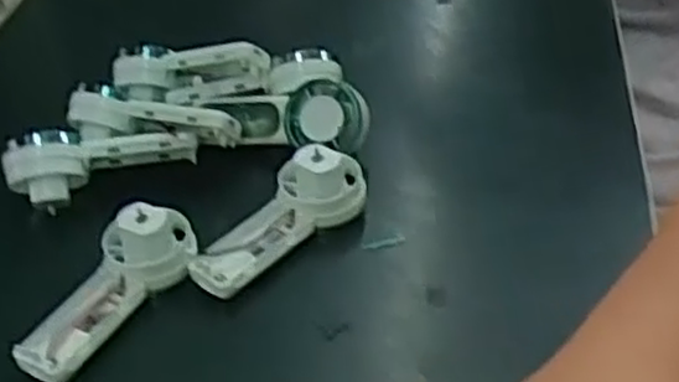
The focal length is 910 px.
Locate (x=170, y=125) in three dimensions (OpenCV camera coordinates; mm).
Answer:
(-84, -32, 449)

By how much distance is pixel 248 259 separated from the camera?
1.298ft

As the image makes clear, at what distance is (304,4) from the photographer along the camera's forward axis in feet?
2.021

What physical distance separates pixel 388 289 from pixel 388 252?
0.024m

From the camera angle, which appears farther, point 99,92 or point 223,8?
point 223,8

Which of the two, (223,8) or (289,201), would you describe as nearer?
(289,201)

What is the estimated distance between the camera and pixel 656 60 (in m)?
0.741

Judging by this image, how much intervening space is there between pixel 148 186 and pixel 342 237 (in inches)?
4.38

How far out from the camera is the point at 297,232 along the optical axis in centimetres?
40.7

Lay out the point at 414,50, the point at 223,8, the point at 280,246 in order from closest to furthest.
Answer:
the point at 280,246, the point at 414,50, the point at 223,8

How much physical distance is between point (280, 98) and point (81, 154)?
0.101m

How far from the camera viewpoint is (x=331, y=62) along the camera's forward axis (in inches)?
18.31

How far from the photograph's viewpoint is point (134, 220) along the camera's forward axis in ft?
1.271

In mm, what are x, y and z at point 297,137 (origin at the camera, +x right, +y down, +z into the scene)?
(-21, -27, 450)

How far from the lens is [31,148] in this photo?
423 millimetres

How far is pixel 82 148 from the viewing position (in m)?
0.430

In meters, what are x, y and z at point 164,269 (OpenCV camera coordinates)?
(-0.075, 0.034, 0.389)

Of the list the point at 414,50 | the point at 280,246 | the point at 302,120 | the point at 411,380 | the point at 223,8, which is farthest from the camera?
the point at 223,8

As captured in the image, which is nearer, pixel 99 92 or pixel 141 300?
pixel 141 300

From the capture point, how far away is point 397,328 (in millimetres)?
369

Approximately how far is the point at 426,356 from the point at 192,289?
0.341ft

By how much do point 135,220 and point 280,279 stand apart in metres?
0.067

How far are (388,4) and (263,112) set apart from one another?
0.549 ft
